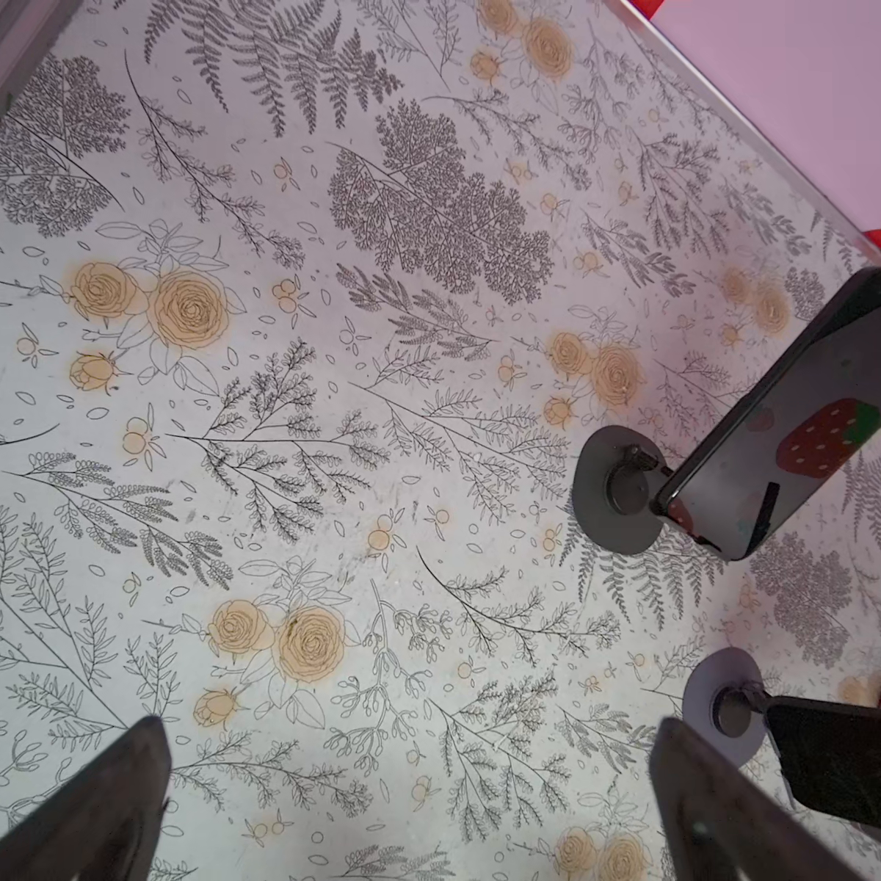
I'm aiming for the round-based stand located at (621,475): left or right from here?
right

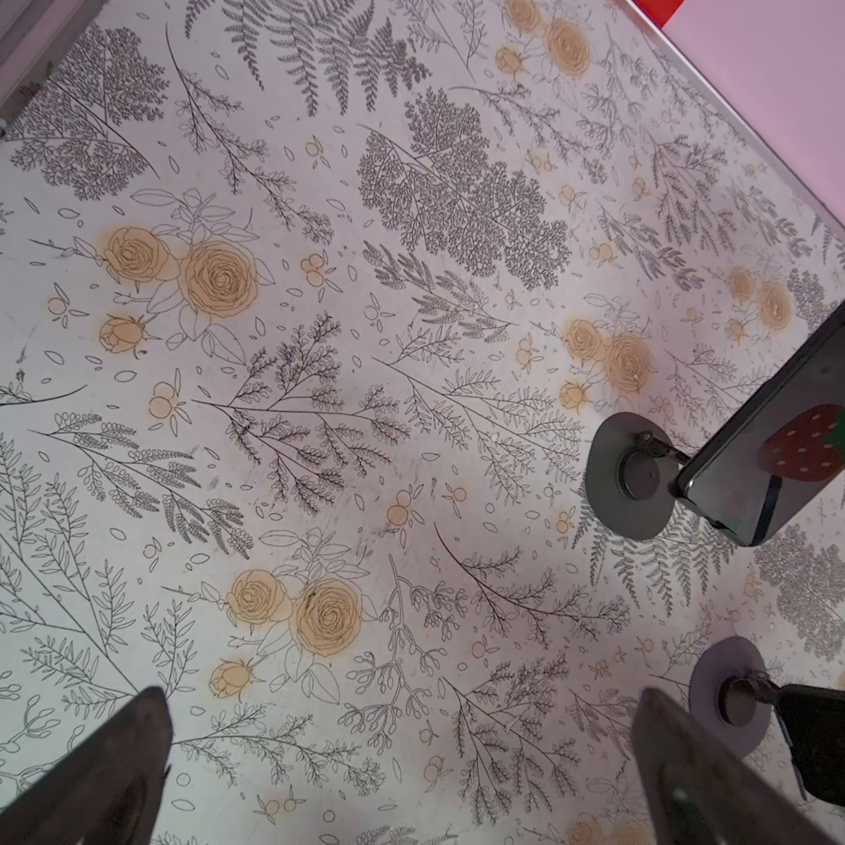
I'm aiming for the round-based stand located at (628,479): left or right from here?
right

